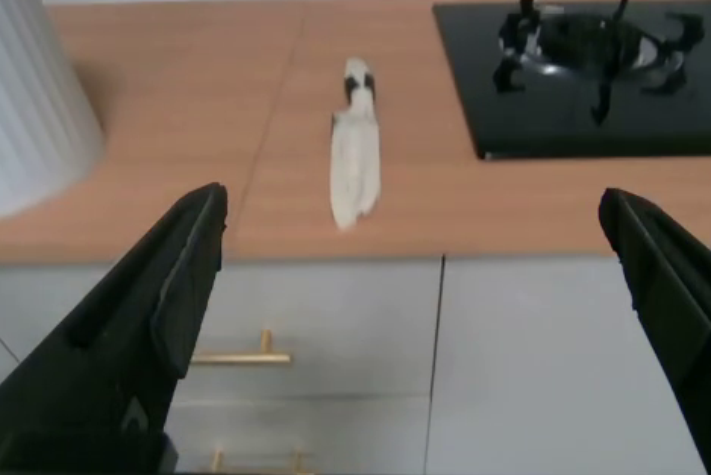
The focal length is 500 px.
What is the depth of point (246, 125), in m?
0.462
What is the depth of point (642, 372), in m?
0.536
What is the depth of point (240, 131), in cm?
45.3
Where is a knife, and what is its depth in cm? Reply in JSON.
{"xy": [355, 167], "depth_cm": 39.2}
